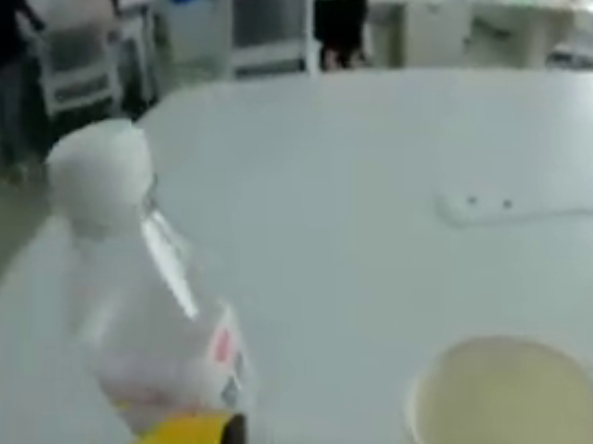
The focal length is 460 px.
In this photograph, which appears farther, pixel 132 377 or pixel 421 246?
pixel 421 246

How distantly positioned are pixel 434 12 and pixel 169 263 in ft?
9.995

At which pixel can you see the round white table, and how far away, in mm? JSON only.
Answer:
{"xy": [467, 145], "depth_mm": 531}

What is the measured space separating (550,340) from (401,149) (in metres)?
0.331

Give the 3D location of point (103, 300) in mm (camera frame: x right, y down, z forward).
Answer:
(-61, 23, 134)

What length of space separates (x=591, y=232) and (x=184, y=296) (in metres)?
0.352

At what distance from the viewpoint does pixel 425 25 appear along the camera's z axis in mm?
2753

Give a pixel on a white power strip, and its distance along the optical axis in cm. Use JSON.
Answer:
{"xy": [563, 200], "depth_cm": 39.5}

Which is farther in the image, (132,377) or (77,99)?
(77,99)

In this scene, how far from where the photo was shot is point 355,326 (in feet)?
0.969

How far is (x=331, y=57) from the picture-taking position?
2533mm

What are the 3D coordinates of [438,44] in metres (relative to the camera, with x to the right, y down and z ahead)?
(0.882, -1.185, 2.818)

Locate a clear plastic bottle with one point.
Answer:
(138, 289)

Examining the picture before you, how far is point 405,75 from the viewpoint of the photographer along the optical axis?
0.862 m

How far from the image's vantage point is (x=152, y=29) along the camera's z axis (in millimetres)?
3311

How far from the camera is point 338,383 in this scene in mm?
258

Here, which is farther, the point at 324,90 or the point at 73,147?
the point at 324,90

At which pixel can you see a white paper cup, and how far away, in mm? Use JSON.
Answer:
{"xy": [508, 421], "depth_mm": 167}

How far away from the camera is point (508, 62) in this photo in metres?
3.357

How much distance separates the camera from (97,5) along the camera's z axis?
7.742 feet

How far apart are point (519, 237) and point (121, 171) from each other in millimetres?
331
